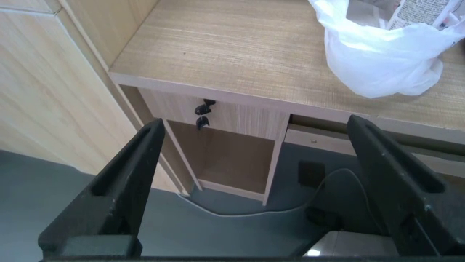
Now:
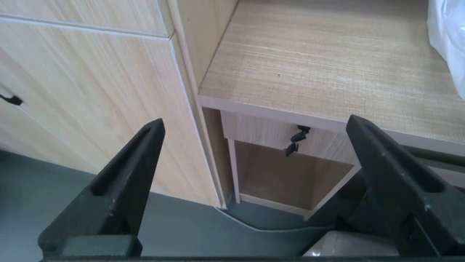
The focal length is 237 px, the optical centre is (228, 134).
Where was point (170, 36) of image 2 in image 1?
[56, 12]
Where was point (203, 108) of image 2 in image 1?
[121, 85]
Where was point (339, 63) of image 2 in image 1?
[242, 42]
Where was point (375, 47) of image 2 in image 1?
[279, 28]
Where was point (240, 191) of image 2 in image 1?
[198, 177]
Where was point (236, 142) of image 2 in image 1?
[169, 122]
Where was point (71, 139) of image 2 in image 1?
[24, 124]
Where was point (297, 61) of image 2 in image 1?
[204, 41]
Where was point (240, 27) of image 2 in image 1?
[161, 13]
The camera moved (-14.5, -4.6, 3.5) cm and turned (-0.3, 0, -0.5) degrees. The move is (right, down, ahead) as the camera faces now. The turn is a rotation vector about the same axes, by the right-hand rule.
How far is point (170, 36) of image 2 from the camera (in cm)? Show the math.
Match in image 1: (56, 12)
Lens distortion: small
Without the rotation = (56, 12) rotated by (0.3, 0, 0.5) degrees = (57, 9)
Parallax in x = 57 - 170 = -113 px
Pixels from centre = 57 - 228 = -171 px
Depth = (focal length · move right - pixels from centre · move ahead) / parallax = (237 · (-14.5) - (-171) · 3.5) / (-113) = (-3436.5 - (-598.5)) / (-113) = -2838 / (-113) = 25.1 cm
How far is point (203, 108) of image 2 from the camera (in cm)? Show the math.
Match in image 1: (121, 85)
Lens distortion: small
Without the rotation = (121, 85) rotated by (0.3, 0, 0.5) degrees = (121, 83)
Parallax in x = 121 - 203 = -82 px
Pixels from centre = 121 - 228 = -107 px
Depth = (focal length · move right - pixels from centre · move ahead) / parallax = (237 · (-14.5) - (-107) · 3.5) / (-82) = (-3436.5 - (-374.5)) / (-82) = -3062 / (-82) = 37.3 cm
